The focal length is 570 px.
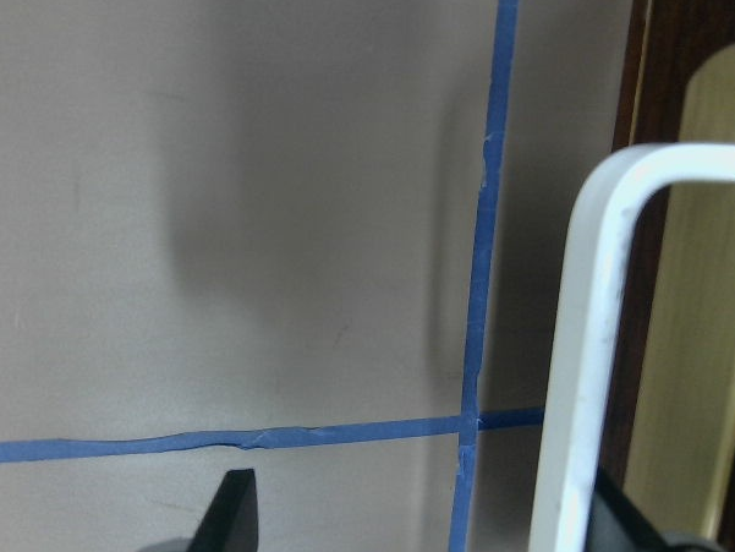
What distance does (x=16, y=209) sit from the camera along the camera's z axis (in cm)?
22.9

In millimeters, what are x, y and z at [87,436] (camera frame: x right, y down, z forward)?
(-127, 72, 255)

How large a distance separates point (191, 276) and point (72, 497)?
118 mm

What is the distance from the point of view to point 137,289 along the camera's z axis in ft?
0.807

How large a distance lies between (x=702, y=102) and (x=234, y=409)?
22.4cm

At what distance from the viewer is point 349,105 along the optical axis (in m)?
0.250

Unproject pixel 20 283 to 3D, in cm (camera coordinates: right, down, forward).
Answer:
(-14.4, 0.3, 23.5)

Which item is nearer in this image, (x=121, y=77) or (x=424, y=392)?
(x=121, y=77)

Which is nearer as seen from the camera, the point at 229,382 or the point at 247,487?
the point at 247,487

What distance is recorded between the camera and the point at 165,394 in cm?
25.9

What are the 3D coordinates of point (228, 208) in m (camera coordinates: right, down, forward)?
(-0.061, -0.029, 0.247)

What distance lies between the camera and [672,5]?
0.808 feet

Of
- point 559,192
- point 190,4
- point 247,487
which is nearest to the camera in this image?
point 247,487

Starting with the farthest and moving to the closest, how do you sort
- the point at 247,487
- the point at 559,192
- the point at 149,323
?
1. the point at 559,192
2. the point at 149,323
3. the point at 247,487

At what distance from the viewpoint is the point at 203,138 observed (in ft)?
0.785

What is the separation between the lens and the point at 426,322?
0.922 feet

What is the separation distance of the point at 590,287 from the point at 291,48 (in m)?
0.161

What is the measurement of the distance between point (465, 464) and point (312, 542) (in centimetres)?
9.0

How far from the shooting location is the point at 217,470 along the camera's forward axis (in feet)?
0.895

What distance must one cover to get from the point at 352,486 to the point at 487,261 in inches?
5.28

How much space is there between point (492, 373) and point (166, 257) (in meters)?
0.171

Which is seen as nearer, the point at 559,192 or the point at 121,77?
the point at 121,77

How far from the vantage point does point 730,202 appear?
160mm
